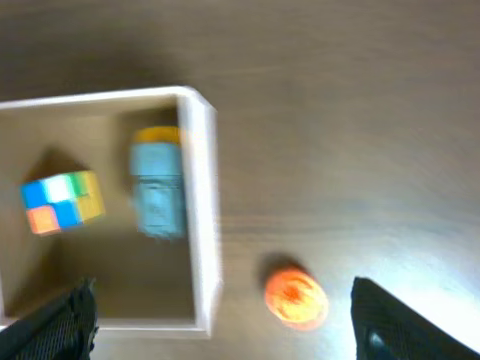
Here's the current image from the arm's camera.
If I tell a helper to swap the orange disc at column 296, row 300 with the colourful puzzle cube at column 61, row 198, in which direction would they carry the colourful puzzle cube at column 61, row 198 across the image, right or left?
right
If you trim the photo inward from its left edge, which gets cut off first, the colourful puzzle cube at column 61, row 198 or the orange disc?
the colourful puzzle cube
Which side, right or left, should the arm veer to deliberately nudge the container at column 65, row 134?
left
